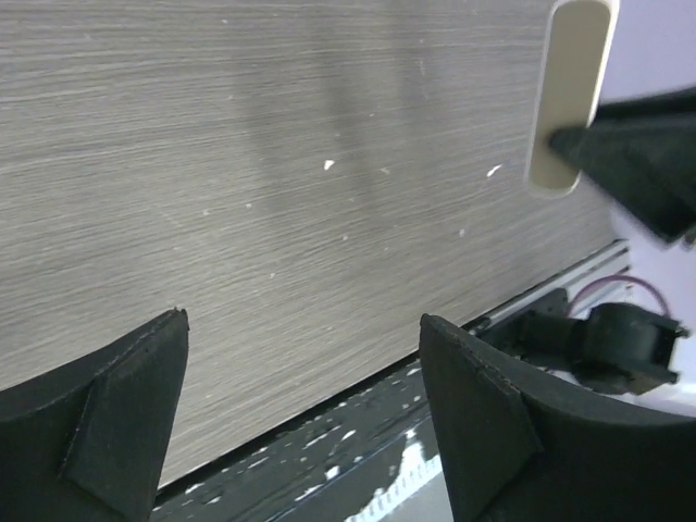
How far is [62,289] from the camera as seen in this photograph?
0.265 m

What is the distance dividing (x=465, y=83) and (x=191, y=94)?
306 millimetres

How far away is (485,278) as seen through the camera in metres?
0.536

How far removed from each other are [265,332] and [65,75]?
215mm

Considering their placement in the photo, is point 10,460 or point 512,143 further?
point 512,143

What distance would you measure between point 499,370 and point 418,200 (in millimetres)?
376

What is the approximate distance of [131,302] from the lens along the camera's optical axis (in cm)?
29.1

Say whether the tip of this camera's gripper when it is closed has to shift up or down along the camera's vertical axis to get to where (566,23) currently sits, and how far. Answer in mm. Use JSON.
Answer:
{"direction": "up", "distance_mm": 132}

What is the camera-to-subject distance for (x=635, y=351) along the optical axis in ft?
1.518

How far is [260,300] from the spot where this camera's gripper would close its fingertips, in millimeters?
211

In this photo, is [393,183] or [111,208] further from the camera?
[393,183]

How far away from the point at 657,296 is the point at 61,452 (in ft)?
2.799

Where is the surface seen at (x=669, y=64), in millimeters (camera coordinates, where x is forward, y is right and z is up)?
(655, 424, 260)

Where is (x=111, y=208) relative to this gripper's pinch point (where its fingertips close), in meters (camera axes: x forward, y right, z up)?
(0.133, -0.133, 0.052)

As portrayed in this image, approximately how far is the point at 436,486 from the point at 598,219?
459 mm

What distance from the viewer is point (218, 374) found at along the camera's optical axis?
0.331 m

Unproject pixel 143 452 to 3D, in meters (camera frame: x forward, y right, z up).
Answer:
(0.105, -0.048, -0.045)

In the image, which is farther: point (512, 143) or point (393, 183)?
point (512, 143)

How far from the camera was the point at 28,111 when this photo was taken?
0.251 meters

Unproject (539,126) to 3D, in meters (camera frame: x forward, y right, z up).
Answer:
(0.260, 0.102, 0.072)

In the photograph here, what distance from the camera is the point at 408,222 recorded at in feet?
1.489

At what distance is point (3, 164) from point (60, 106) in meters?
0.047

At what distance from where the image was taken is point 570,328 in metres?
0.528

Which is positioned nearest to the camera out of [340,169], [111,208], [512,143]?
[111,208]

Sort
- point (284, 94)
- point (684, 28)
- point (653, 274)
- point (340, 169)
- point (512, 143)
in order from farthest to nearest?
point (653, 274) → point (684, 28) → point (512, 143) → point (340, 169) → point (284, 94)

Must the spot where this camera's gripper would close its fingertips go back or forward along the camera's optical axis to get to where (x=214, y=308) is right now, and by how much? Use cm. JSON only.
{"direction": "forward", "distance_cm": 18.0}

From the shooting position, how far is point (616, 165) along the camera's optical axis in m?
0.252
